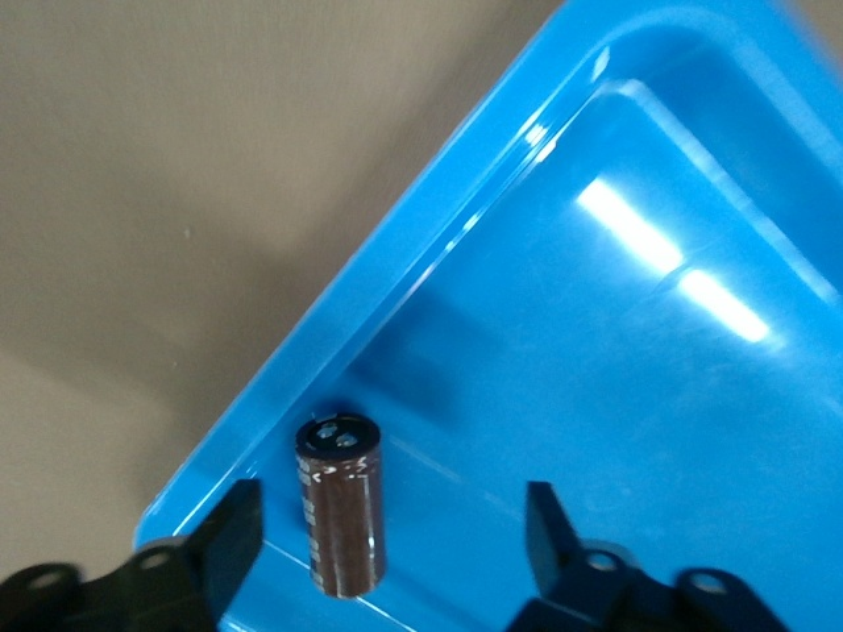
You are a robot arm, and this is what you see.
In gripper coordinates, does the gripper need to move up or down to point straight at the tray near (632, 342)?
For pointing at the tray near (632, 342), the required vertical shift in the end effector's frame is up.
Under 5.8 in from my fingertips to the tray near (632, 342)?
yes
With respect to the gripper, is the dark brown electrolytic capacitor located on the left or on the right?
I'm going with left.
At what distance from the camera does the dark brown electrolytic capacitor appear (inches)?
The camera is 7 in from the dark brown electrolytic capacitor.
